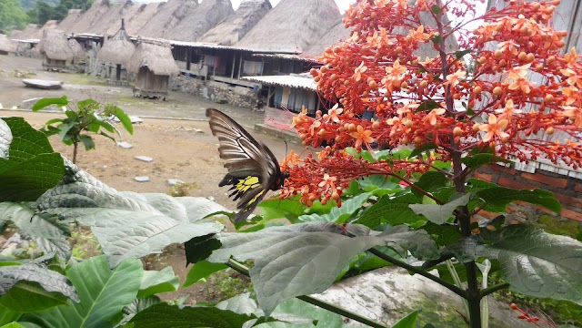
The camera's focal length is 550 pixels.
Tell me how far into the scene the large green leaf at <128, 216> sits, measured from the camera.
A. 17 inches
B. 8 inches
A.
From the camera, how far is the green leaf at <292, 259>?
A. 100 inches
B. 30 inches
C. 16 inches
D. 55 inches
C.
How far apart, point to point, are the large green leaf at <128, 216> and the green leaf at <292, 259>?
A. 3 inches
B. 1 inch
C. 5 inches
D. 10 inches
C.
